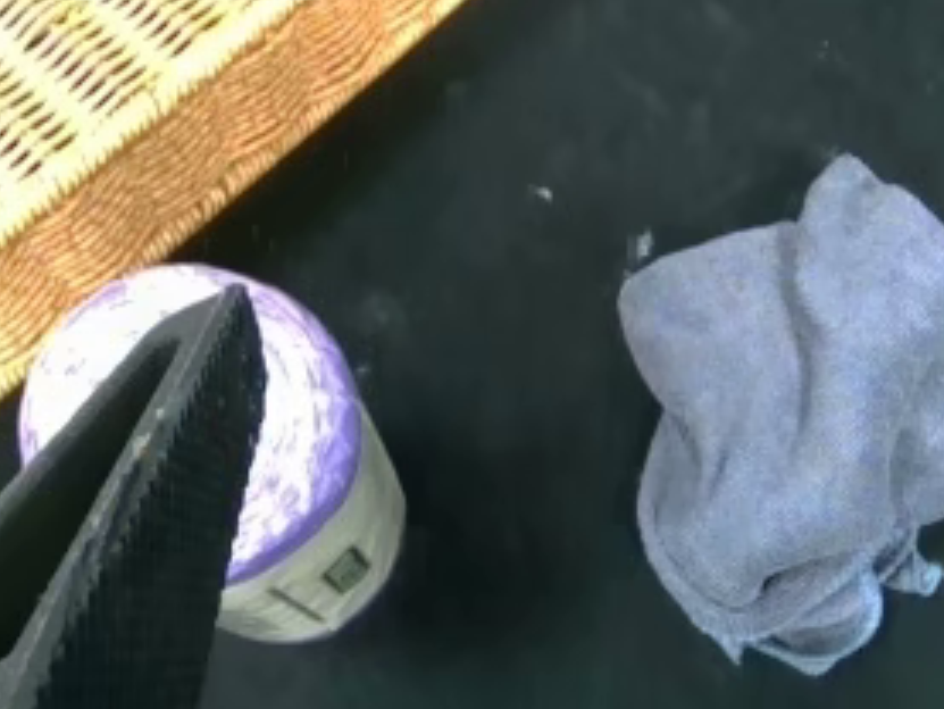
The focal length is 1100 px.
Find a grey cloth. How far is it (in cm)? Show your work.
Pixel: (792, 325)
Edge pixels: (715, 244), (911, 591)
Size in pixels = √((911 − 715)² + (591 − 244)²) = 399 px
Physical size ≈ 11.3 cm
Depth = focal length × physical size ÷ size in pixels = 1100 × 11.3 ÷ 399 = 31.2 cm
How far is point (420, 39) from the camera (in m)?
0.359
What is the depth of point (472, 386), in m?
0.321
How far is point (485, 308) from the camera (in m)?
0.330
